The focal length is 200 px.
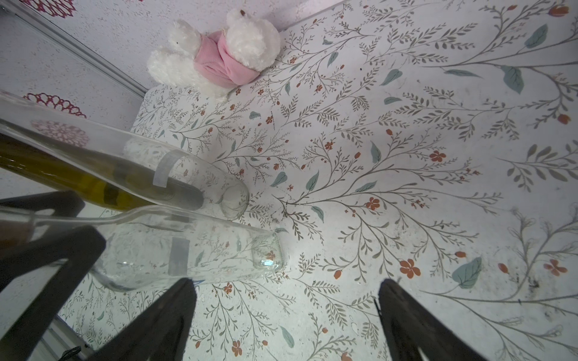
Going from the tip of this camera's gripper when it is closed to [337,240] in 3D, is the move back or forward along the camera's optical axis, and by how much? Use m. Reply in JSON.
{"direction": "forward", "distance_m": 0.174}

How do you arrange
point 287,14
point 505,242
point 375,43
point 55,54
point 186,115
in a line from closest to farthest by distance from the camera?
point 505,242 → point 375,43 → point 287,14 → point 186,115 → point 55,54

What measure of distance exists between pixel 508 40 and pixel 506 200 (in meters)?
0.192

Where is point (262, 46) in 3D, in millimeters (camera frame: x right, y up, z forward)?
(-44, 222, 371)

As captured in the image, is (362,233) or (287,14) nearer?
(362,233)

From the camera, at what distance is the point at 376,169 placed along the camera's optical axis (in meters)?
0.275

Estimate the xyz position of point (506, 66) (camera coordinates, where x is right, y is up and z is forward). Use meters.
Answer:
(0.263, 0.122, 0.241)

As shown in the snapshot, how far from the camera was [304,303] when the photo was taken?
0.264 m

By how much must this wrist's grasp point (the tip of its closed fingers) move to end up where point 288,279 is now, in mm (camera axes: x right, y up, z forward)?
(2, -84, 188)

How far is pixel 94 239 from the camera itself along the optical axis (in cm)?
10.8

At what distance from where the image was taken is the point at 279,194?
33.6cm

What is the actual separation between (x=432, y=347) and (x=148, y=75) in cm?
95.7

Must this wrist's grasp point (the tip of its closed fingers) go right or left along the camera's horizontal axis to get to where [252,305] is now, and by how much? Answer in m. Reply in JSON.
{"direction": "left", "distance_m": 0.051}

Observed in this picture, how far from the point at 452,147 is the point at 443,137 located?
0.051 feet

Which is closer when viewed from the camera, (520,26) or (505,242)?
(505,242)

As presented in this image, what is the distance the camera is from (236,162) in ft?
1.345

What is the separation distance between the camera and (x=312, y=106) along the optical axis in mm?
362

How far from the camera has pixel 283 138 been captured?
0.372 m

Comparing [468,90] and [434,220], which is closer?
[434,220]

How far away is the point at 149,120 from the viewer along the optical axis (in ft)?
2.234

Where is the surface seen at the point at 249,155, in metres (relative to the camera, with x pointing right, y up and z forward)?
(-0.074, 0.040, 0.401)

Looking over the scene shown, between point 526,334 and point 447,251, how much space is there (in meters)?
0.074

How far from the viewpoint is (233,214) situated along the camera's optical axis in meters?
0.357

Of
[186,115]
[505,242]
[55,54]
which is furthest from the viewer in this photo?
[55,54]

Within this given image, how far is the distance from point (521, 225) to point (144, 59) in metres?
0.945

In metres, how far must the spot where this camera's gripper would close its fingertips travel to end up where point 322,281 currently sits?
0.189

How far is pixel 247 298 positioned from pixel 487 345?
27.0 centimetres
